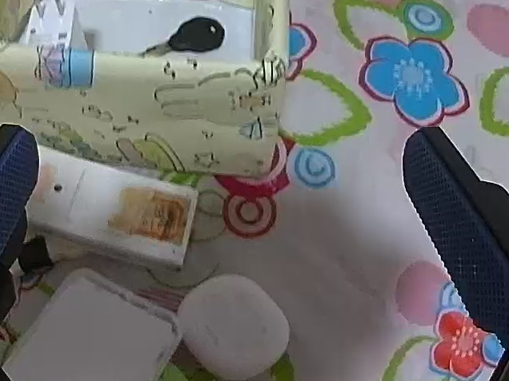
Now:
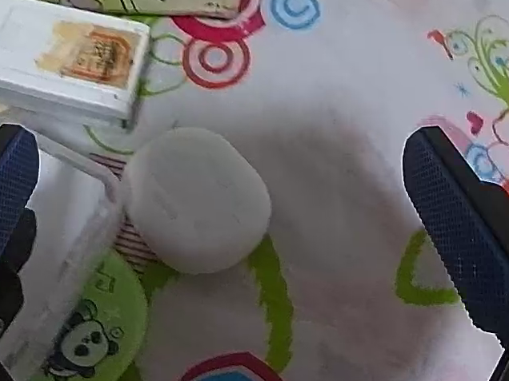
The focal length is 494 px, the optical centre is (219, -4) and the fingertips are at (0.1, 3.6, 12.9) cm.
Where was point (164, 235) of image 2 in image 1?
[209, 353]
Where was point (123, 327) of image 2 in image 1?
out of view
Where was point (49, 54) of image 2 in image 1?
[118, 216]
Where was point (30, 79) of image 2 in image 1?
[104, 235]
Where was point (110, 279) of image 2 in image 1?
out of view
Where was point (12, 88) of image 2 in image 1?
[89, 240]
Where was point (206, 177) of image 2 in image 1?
[241, 313]
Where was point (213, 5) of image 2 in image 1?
[249, 172]
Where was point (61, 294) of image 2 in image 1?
out of view
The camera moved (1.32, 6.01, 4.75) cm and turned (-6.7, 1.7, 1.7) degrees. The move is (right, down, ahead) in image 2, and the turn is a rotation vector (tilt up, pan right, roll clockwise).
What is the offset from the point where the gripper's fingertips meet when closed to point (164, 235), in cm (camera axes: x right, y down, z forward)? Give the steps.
In image 1: (209, 353)
Lens distortion: too large to triangulate
Depth by eye ≈ 14.8 cm
Right of the camera ≈ -1.8 cm
Down from the camera ≈ 7.8 cm
From the fingertips = (right, down, depth) − fingertips = (-1.8, 7.8, 14.8) − (0.1, 3.6, 12.9) = (-1.9, 4.2, 1.9) cm
Between the fingers? no
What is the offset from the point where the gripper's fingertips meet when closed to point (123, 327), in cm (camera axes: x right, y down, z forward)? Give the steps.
In image 1: out of view, so can't triangulate
Depth by eye ≈ 13.2 cm
Right of the camera ≈ -3.1 cm
Down from the camera ≈ 10.7 cm
From the fingertips = (right, down, depth) − fingertips = (-3.1, 10.7, 13.2) − (0.1, 3.6, 12.9) = (-3.2, 7.1, 0.3) cm
Between the fingers? no
